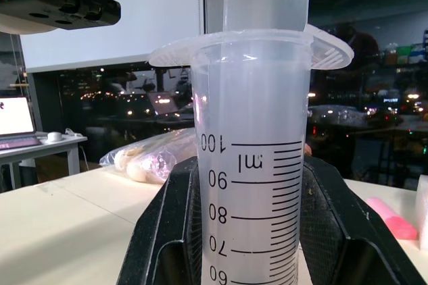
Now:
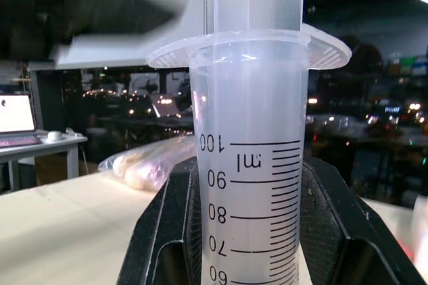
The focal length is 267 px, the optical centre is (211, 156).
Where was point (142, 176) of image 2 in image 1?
[144, 168]
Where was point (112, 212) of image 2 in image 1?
[115, 204]
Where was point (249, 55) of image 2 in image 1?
moved
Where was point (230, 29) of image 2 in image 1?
moved
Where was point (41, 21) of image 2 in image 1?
out of view
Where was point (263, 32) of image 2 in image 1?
moved
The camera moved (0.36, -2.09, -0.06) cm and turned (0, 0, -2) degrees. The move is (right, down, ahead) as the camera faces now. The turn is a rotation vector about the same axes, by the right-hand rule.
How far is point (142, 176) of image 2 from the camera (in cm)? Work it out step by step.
Same point in image 1: (144, 168)
Lens distortion: small
Without the rotation = (144, 168) rotated by (0, 0, 2) degrees = (144, 166)
Disparity in y = 166 − 176 = -10 px
Pixels from centre = 166 − 156 = 10 px
Depth = (focal length × move down − pixels from centre × move ahead) ÷ disparity = (267 × (-2.09) − 10 × (-0.06)) ÷ (-10) = (-558.03 − (-0.6)) ÷ (-10) = -557.43 ÷ (-10) = 55.7 cm
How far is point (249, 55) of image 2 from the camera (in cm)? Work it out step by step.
Same point in image 1: it moved, so can't triangulate
Depth ≈ 6.7 cm
